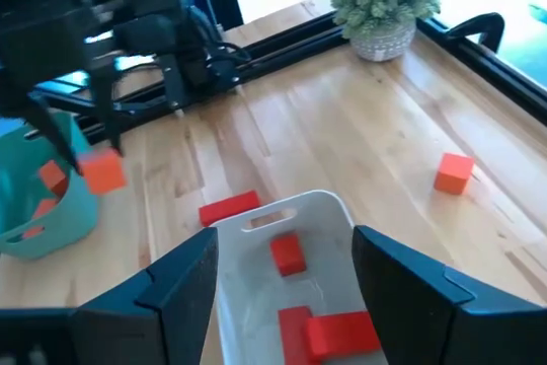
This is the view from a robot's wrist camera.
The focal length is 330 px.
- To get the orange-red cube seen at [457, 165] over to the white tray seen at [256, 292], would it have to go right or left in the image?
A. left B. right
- A. left
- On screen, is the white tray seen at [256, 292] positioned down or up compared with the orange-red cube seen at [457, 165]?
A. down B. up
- A. down
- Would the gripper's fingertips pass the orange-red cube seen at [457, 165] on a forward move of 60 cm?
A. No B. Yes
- B. Yes
